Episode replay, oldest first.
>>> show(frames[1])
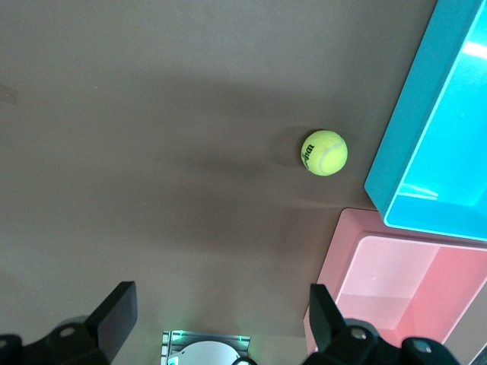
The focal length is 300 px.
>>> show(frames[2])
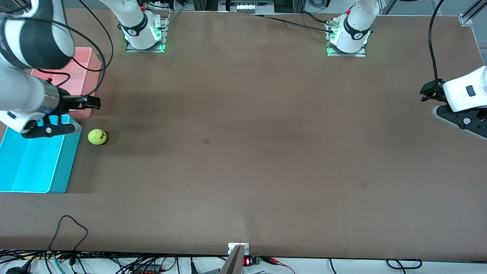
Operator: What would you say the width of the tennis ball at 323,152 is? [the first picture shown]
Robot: approximately 2.7 inches
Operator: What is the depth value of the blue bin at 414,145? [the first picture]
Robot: approximately 14.9 inches
